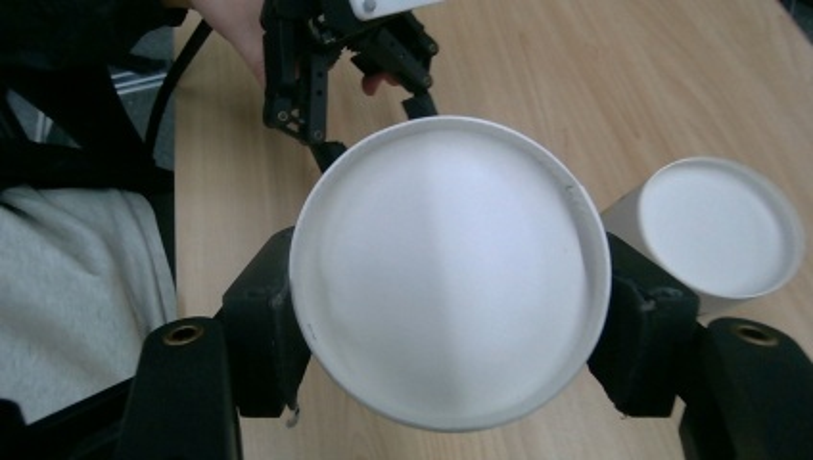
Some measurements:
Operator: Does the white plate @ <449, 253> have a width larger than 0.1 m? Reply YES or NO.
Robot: NO
